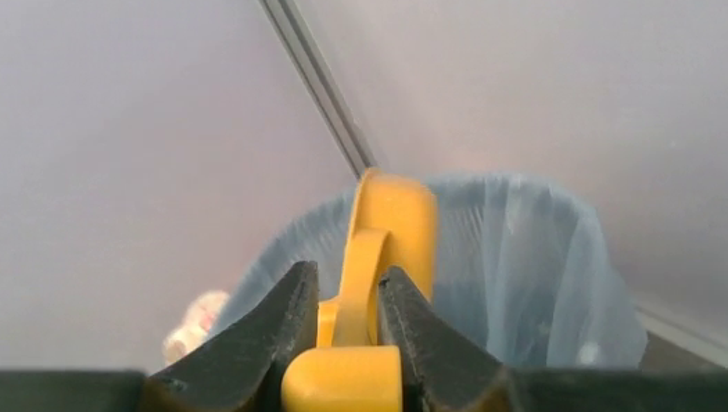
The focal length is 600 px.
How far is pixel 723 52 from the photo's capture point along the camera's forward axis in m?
0.38

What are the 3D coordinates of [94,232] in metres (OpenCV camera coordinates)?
(-0.323, 0.032, 0.713)

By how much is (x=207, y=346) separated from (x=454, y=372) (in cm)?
3.8

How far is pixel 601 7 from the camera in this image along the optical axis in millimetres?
422

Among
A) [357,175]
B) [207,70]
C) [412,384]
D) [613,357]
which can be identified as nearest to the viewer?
[412,384]

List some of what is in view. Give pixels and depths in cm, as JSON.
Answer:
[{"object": "bin", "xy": [527, 265], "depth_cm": 38.8}, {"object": "scoop", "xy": [387, 230], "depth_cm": 20.0}]

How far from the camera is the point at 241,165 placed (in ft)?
2.63

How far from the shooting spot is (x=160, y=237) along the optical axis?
0.77 m

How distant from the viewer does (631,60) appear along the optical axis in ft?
1.42

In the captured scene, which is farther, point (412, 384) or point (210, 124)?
point (210, 124)

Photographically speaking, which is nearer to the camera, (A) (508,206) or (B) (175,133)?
(A) (508,206)

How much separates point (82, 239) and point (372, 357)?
71.0cm

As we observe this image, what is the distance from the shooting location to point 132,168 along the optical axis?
71.7cm

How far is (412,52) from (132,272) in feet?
1.45

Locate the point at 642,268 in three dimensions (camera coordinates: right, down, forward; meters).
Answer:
(0.274, 0.061, 0.591)

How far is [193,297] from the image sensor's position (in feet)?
2.69

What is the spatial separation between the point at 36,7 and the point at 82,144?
0.15 m

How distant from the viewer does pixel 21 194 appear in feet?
2.14
